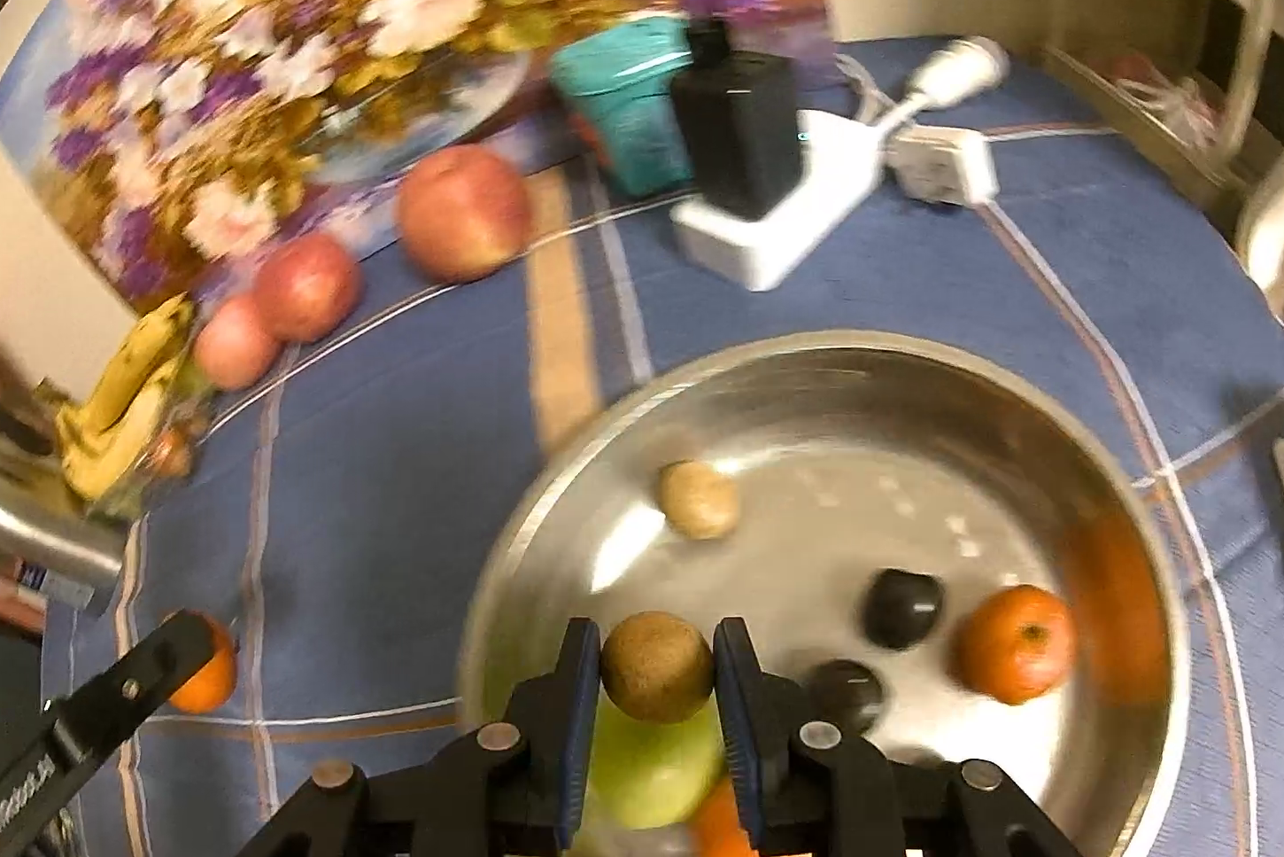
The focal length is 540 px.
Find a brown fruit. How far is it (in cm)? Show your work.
Position in the image: (658, 666)
Endpoints: (656, 611), (656, 723)
Size in pixels = 723 - 611 = 112 px
Physical size: about 2.5 cm
Depth = focal length * physical size / size in pixels = 540 * 2.5 / 112 = 12.1 cm
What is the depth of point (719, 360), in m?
0.177
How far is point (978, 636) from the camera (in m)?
0.135
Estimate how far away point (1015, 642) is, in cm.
12.3
